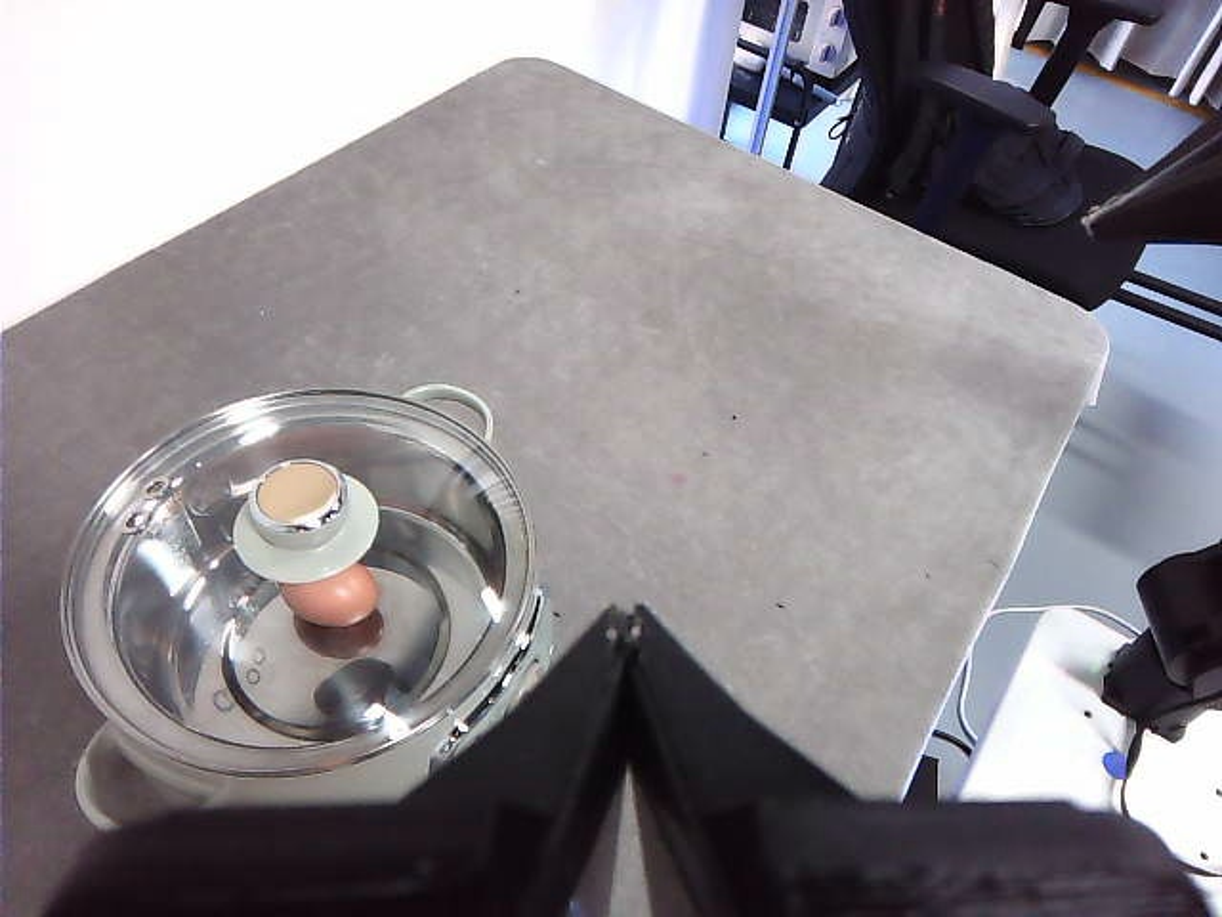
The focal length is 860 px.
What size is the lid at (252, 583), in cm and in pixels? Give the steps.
True size ≈ 23.8 cm
Endpoints: (65, 583), (531, 583)
Apparent size = 531 − 65 = 466 px
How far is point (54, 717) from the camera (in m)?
0.542
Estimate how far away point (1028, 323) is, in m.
0.882
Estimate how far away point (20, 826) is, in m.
0.500
